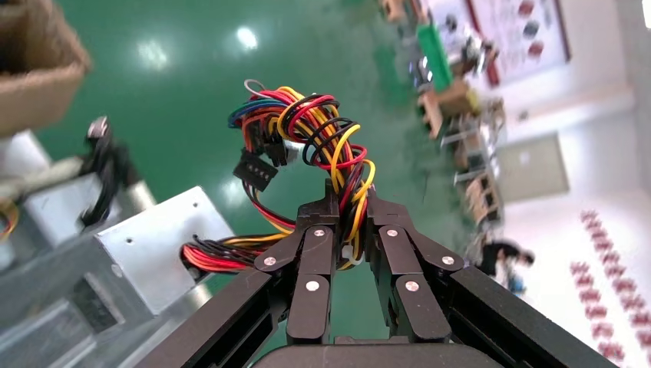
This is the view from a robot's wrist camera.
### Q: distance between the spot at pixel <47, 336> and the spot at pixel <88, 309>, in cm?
around 5.9 centimeters

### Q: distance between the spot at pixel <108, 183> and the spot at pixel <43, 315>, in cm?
around 23.4 centimeters

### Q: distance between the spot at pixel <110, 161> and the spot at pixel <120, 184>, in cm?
around 4.1 centimeters

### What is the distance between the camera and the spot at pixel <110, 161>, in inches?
around 17.1 inches

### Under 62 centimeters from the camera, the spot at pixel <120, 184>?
yes

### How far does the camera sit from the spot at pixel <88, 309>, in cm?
around 52.1 centimeters

